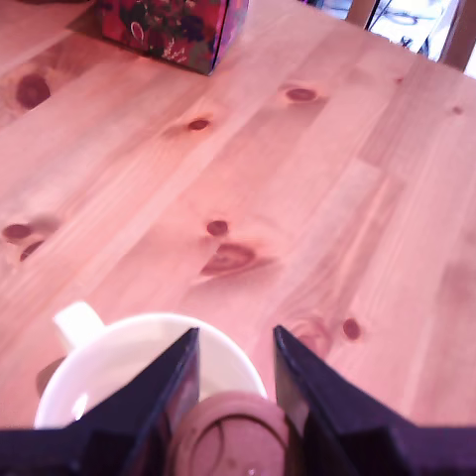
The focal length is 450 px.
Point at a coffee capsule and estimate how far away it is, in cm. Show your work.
Position in the image: (229, 436)
Edges: (174, 432), (289, 432)
Size in the image = 289 − 174 = 115 px
Real size ≈ 2.3 cm
Distance = focal length × real size / size in the image = 450 × 2.3 / 115 = 9.0 cm
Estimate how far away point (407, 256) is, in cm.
31.8
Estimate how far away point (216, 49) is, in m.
0.388
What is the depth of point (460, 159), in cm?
38.9
